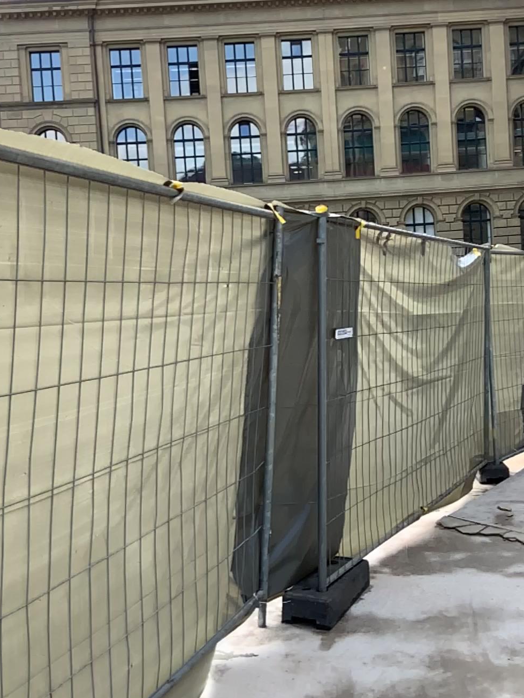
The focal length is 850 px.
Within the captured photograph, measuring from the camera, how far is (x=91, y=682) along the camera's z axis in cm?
269

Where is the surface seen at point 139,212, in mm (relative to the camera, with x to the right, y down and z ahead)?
(-397, -444, 2774)

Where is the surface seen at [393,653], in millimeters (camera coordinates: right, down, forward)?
(568, 1322, 3739)

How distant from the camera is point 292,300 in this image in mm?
4059

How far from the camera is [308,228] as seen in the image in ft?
13.3

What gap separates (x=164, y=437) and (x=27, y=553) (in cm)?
83

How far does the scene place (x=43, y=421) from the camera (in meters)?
2.38

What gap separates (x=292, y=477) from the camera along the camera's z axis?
4.22m

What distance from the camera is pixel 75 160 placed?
93.7 inches

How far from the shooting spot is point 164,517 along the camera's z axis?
3.14 m

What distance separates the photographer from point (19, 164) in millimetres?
2186

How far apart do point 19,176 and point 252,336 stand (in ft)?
6.02

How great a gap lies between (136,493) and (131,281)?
2.38 ft

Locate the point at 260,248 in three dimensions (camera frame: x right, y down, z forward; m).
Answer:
(-0.01, -0.45, 3.81)

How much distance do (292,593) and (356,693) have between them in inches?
35.4

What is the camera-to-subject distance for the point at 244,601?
400 cm
